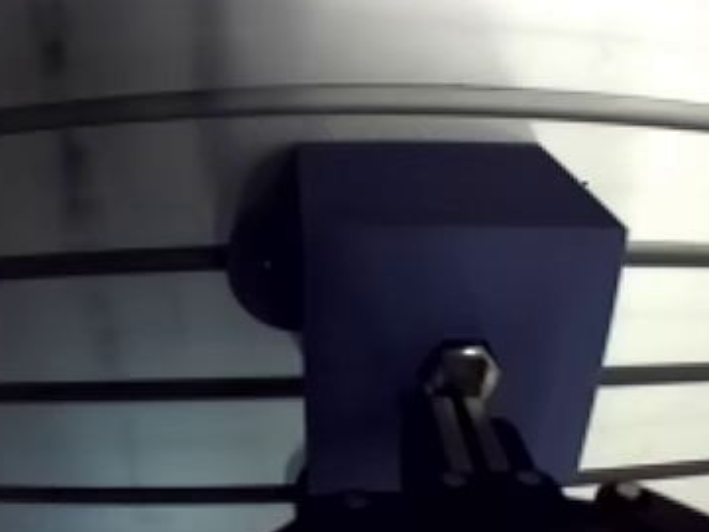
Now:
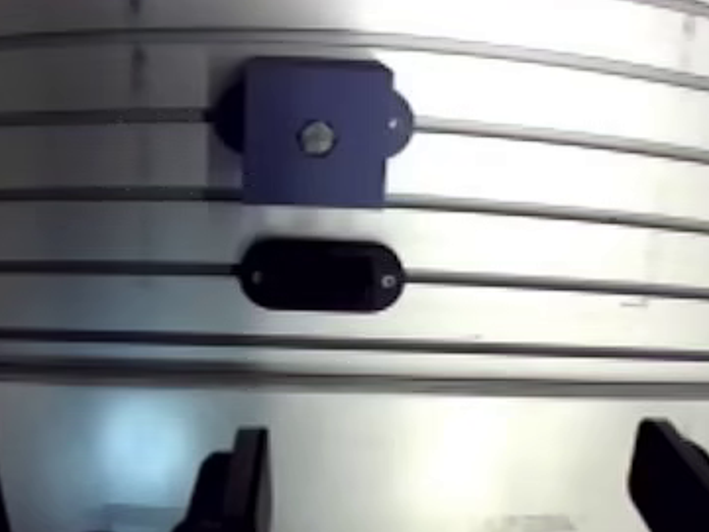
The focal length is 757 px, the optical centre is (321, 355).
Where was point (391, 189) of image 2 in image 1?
hidden
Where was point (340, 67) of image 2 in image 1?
[507, 212]
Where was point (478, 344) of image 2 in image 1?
out of view
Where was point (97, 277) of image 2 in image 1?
[63, 507]
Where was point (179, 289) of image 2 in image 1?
[196, 521]
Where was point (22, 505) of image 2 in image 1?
out of view
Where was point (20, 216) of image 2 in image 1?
out of view
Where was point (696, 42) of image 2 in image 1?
out of view
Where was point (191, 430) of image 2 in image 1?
out of view
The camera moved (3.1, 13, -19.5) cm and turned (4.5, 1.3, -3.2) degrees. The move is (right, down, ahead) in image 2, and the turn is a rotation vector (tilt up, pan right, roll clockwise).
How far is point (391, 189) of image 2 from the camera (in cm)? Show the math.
Match in image 1: hidden, so can't triangulate
Depth ~ 45.9 cm
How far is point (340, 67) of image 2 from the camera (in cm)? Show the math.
Match in image 1: (507, 212)
Lens distortion: too large to triangulate
Depth ~ 36.8 cm
